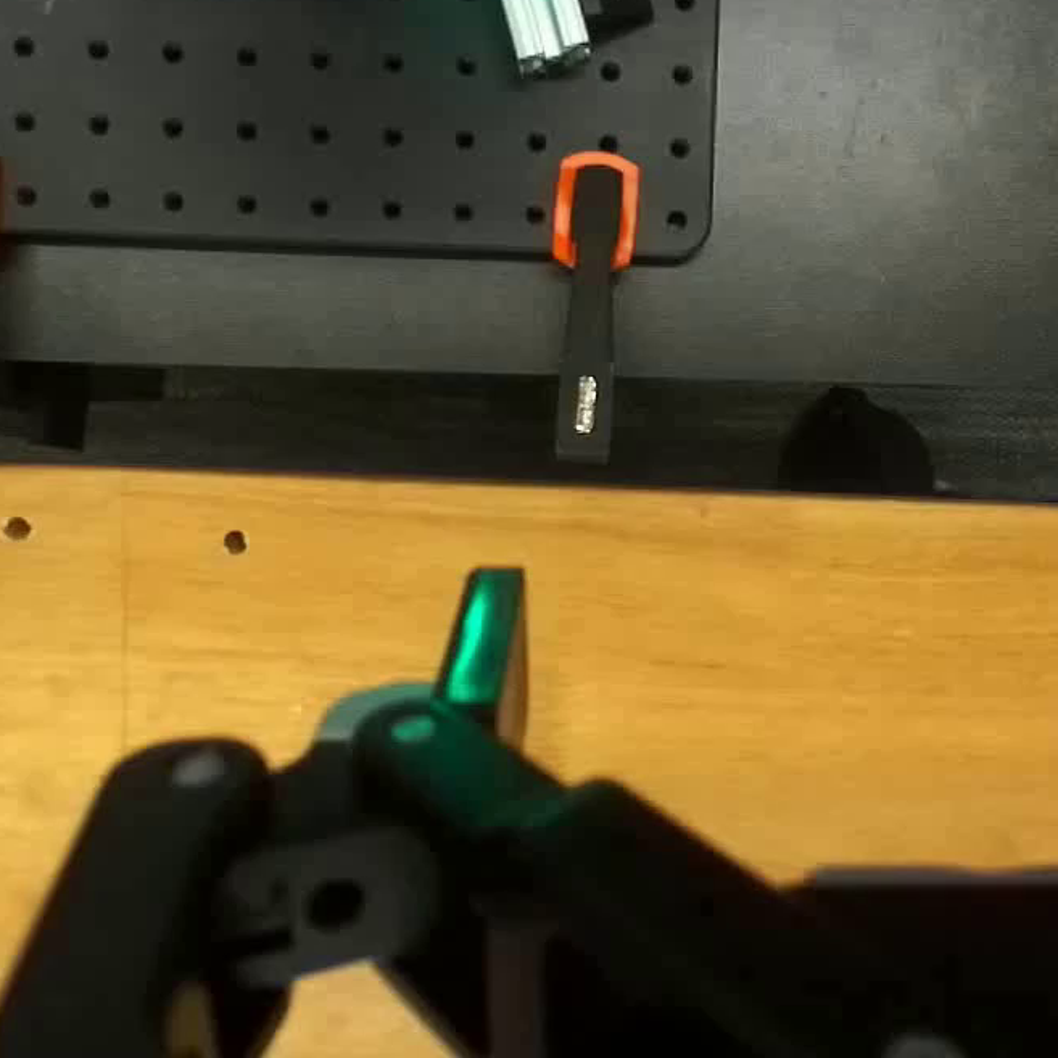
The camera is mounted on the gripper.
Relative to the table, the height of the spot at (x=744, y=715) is 0.0 centimetres.
